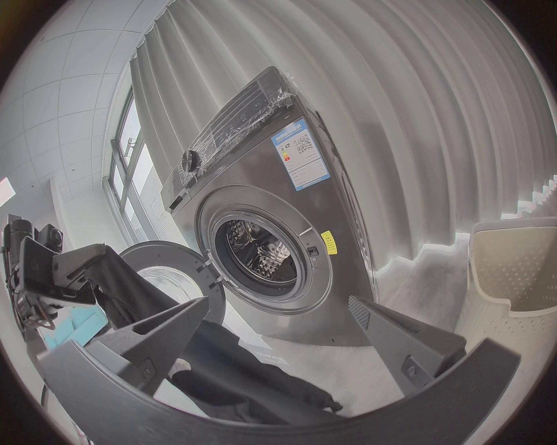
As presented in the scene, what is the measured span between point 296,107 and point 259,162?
12.0 cm

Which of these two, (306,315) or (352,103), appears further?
(352,103)

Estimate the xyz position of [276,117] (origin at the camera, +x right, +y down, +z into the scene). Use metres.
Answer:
(-0.004, -0.181, 0.228)

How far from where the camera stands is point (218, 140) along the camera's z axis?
11.33 inches

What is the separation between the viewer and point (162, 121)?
821 millimetres

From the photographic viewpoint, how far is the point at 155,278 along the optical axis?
0.379m

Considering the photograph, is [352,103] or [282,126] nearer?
[282,126]

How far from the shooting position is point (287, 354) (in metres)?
0.512

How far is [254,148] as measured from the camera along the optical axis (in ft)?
0.885

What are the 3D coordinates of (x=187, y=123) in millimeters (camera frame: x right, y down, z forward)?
(-584, -635, 767)

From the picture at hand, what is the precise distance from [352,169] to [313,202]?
0.422 metres

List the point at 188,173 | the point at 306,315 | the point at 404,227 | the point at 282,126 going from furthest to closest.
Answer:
the point at 404,227, the point at 306,315, the point at 188,173, the point at 282,126

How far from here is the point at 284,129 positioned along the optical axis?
0.234 m

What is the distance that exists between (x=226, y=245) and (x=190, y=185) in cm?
24.4

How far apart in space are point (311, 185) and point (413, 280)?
0.709 meters

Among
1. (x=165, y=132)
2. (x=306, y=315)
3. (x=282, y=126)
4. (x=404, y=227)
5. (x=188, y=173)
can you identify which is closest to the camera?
(x=282, y=126)

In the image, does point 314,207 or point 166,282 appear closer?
point 314,207

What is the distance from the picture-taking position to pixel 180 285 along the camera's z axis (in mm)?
406

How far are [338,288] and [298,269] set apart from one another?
10.8 cm

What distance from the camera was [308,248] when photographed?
1.066ft

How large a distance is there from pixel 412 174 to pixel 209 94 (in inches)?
45.01

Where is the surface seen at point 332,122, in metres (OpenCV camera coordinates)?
(0.215, -0.402, 0.521)

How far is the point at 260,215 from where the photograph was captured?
346 millimetres
